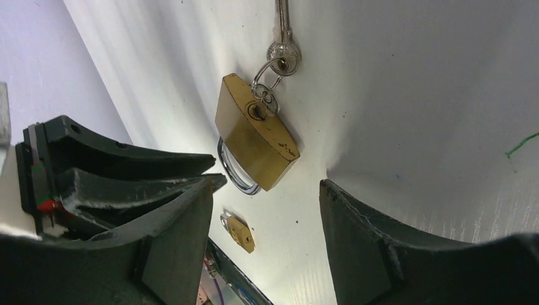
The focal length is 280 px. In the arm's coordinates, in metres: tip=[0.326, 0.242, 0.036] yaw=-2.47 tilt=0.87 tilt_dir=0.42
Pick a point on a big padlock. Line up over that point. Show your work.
Big padlock: at (253, 131)
Spot straight below the gripper: (290, 168)
Offset right in the image ≈ -0.025 m
Offset up in the image ≈ 0.016 m
Image right, in the arm's axes = (cos(yaw), sin(yaw)) = (cos(-2.47), sin(-2.47)) = (-0.783, -0.622)
Image up, in the arm's axes = (-sin(yaw), cos(yaw)) = (0.622, -0.783)
Move = offset right · image right + offset up · image up = -0.025 · (-0.783, -0.622) + 0.016 · (0.622, -0.783) = (0.030, 0.003) m
New position = tip + move = (0.326, 0.242) + (0.030, 0.003) = (0.356, 0.245) m
Length of the move = √(0.030² + 0.003²) = 0.030 m
Lined up already (within 0.02 m)? 0.030 ≥ 0.02, so no
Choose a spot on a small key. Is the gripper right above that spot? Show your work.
Small key: at (283, 49)
Spot straight below the gripper: (290, 168)
Offset right in the image ≈ -0.017 m
Offset up in the image ≈ 0.062 m
Image right, in the arm's axes = (cos(yaw), sin(yaw)) = (cos(-2.47), sin(-2.47)) = (-0.783, -0.622)
Image up, in the arm's axes = (-sin(yaw), cos(yaw)) = (0.622, -0.783)
Move = offset right · image right + offset up · image up = -0.017 · (-0.783, -0.622) + 0.062 · (0.622, -0.783) = (0.052, -0.038) m
New position = tip + move = (0.326, 0.242) + (0.052, -0.038) = (0.378, 0.204) m
Length of the move = √(0.052² + (-0.038)²) = 0.064 m
Lined up (within 0.02 m)? 0.064 ≥ 0.02, so no
